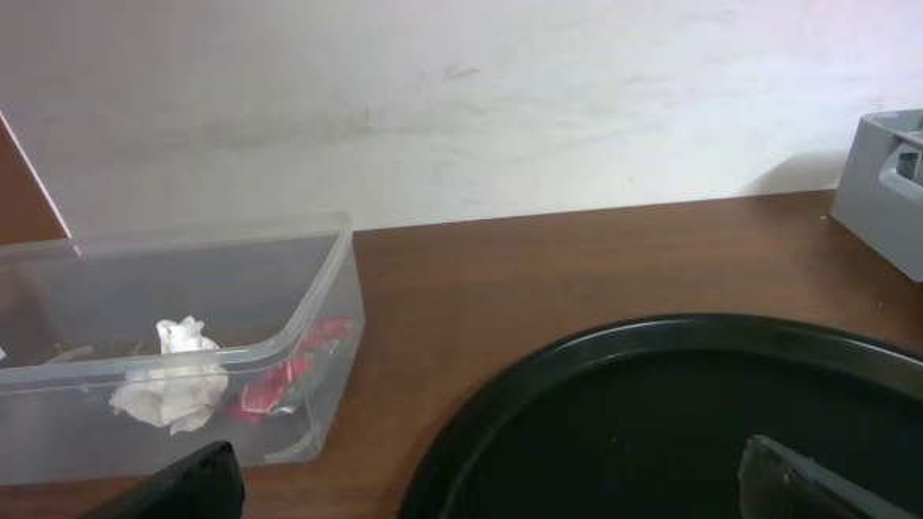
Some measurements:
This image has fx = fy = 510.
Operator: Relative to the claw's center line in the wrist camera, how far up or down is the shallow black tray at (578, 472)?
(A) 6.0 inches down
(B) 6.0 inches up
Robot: A
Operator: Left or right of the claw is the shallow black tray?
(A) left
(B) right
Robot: B
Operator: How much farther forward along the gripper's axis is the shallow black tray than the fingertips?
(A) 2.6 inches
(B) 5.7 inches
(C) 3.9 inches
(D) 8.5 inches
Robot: B
